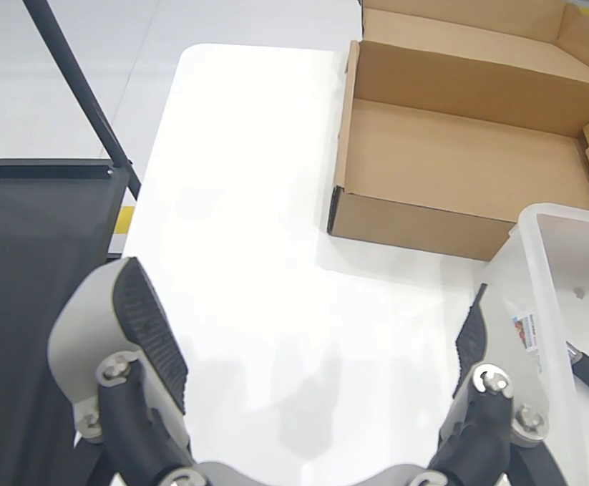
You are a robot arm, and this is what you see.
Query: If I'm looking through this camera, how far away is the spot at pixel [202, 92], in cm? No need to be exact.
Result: 43 centimeters
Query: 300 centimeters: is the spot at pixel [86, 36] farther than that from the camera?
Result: No
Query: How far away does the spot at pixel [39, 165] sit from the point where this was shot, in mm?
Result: 607 millimeters
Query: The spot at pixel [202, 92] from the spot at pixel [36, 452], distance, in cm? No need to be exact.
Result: 46 centimeters
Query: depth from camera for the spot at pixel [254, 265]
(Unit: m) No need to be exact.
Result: 0.31 meters
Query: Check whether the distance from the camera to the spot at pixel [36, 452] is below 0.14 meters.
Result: No
